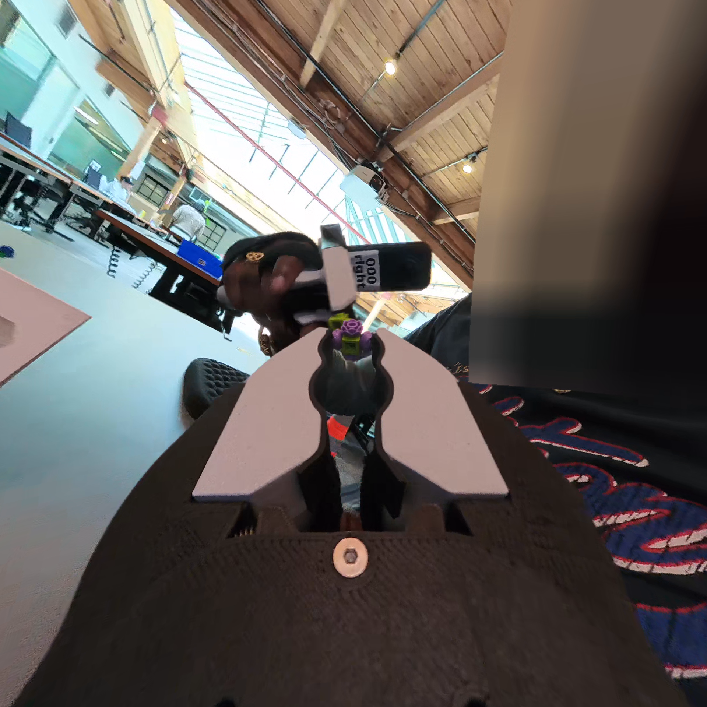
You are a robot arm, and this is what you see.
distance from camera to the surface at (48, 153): 459.3 cm
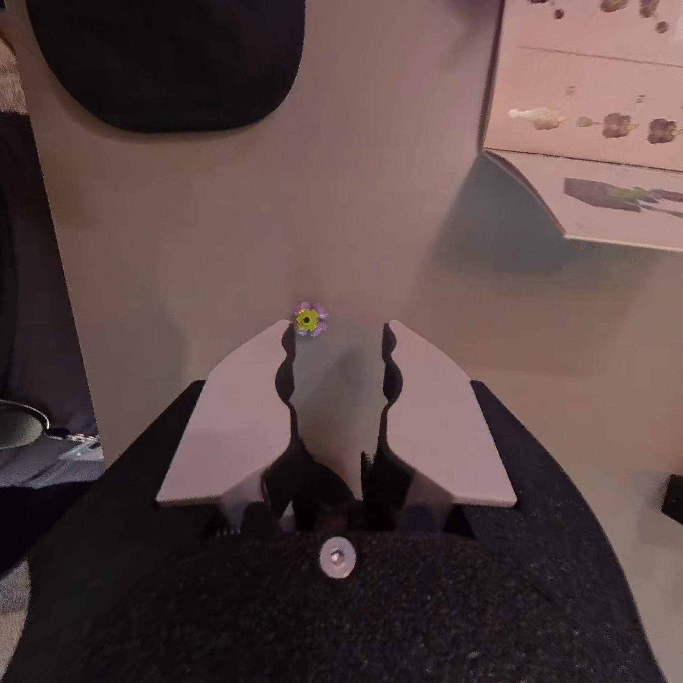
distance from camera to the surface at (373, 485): 17.4 cm
